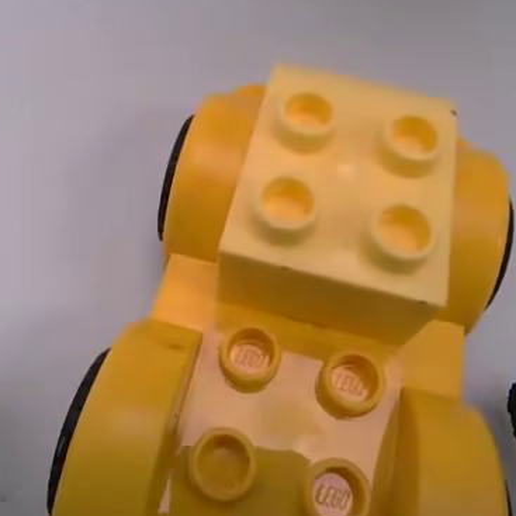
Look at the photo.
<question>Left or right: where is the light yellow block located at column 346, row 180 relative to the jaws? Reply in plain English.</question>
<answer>That's right.</answer>
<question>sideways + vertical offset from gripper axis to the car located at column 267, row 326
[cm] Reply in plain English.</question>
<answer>0.4 cm right and 1.6 cm up, then it's aligned.</answer>
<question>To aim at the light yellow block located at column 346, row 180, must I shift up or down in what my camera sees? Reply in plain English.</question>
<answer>Up, in its own frame.</answer>
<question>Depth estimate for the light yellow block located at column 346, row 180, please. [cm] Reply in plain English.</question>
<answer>About 8.0 cm from the camera.</answer>
